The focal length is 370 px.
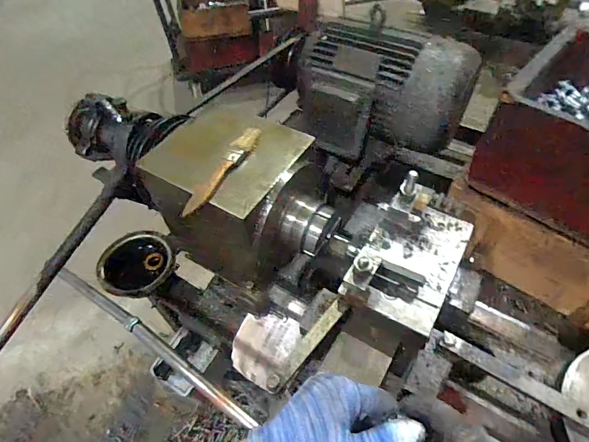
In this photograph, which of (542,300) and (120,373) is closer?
(542,300)

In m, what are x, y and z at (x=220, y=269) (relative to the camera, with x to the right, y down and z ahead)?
(-0.136, 0.089, 0.683)

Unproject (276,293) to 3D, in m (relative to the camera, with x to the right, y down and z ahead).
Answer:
(-0.026, 0.103, 0.528)

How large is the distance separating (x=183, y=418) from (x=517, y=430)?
1081 millimetres

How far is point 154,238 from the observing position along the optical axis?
2.254ft

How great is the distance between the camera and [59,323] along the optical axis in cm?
129.0

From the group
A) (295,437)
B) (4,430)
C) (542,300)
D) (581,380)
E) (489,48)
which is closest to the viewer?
(295,437)

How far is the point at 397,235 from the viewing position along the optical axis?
1.625ft

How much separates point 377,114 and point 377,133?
0.035m

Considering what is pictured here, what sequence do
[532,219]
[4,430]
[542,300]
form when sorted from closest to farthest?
1. [532,219]
2. [542,300]
3. [4,430]

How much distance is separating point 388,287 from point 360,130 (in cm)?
30.7

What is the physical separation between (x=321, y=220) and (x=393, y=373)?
0.200m

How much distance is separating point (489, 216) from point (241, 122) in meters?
0.426

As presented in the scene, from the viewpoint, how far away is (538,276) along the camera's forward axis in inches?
23.81

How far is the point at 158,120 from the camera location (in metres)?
0.595

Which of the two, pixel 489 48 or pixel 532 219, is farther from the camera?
pixel 489 48

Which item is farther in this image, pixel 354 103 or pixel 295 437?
pixel 354 103

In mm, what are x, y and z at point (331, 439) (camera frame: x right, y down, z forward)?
(26, 151, 256)

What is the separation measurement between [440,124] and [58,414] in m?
1.582

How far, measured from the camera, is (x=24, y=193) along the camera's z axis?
0.460 metres

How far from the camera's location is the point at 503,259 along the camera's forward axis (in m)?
0.619

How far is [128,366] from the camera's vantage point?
133.1cm

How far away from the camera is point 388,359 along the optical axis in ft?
1.425
